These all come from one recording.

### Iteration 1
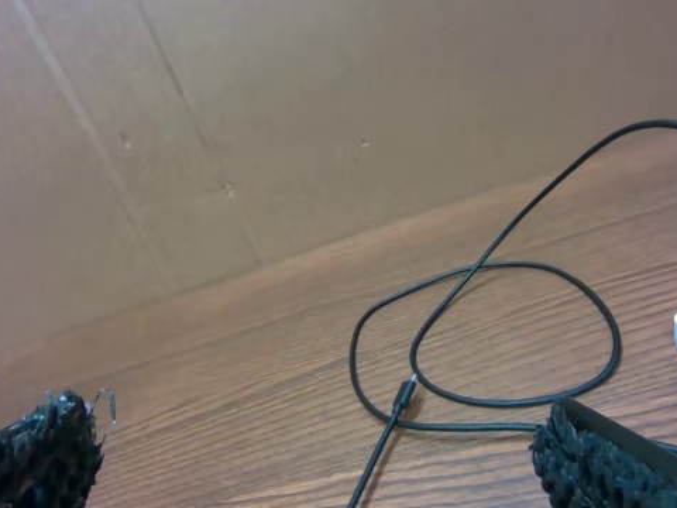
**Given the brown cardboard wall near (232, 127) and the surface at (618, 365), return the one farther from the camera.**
the brown cardboard wall near (232, 127)

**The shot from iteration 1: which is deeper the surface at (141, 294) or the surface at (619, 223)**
the surface at (141, 294)

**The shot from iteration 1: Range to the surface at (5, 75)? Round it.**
56cm


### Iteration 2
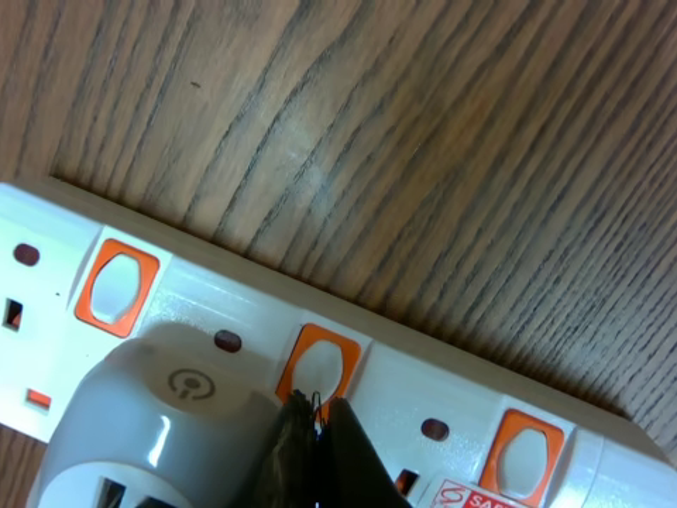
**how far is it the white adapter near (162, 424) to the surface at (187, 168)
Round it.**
7cm

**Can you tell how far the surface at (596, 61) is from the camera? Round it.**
11cm

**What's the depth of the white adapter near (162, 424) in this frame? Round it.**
8cm

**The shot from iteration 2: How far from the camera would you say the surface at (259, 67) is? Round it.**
12cm

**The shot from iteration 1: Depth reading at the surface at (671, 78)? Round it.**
56cm

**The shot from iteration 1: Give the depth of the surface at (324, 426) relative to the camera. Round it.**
35cm

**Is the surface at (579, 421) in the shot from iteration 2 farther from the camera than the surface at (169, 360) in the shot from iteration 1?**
no

